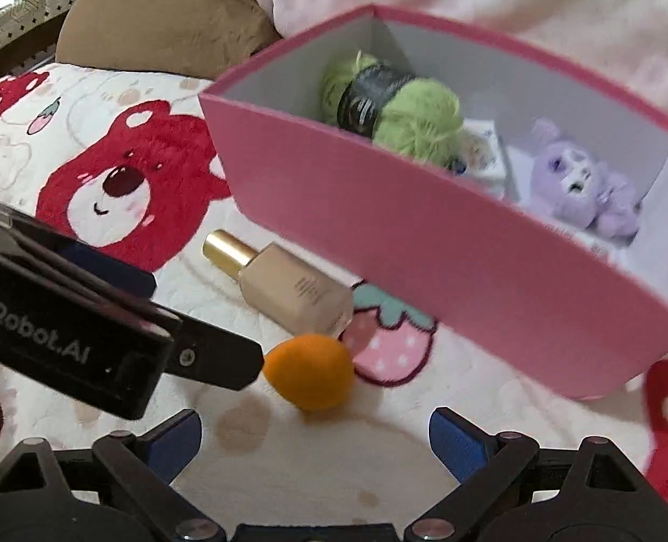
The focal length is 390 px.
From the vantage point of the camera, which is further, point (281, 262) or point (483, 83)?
point (483, 83)

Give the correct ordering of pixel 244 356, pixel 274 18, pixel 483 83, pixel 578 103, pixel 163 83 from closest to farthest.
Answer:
pixel 244 356 → pixel 578 103 → pixel 483 83 → pixel 274 18 → pixel 163 83

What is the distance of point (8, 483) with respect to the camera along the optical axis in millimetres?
52

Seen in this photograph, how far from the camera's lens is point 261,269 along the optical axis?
0.237 m

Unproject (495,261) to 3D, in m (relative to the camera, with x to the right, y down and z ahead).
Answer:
(0.072, -0.006, 0.169)

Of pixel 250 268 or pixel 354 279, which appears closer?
pixel 250 268

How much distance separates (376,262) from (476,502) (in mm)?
181

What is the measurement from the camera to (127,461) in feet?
0.218

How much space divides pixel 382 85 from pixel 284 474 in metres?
0.267

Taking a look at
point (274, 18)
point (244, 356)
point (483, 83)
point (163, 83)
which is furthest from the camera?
point (163, 83)

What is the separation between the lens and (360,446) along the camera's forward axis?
0.633ft

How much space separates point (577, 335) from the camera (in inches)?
6.39

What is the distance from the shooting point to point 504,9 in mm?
264

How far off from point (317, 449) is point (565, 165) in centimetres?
26.8

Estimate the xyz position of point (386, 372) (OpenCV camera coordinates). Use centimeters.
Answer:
(3.0, 5.7, 22.0)

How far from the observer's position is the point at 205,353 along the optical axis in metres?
0.113

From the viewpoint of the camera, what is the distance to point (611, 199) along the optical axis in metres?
0.252

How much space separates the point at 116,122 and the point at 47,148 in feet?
0.333

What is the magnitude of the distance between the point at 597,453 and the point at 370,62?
0.306 m

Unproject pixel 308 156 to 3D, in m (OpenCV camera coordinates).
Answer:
(-0.012, -0.059, 0.199)

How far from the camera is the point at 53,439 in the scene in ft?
0.612

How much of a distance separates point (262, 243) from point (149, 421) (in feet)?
0.477

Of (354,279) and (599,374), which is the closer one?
(599,374)
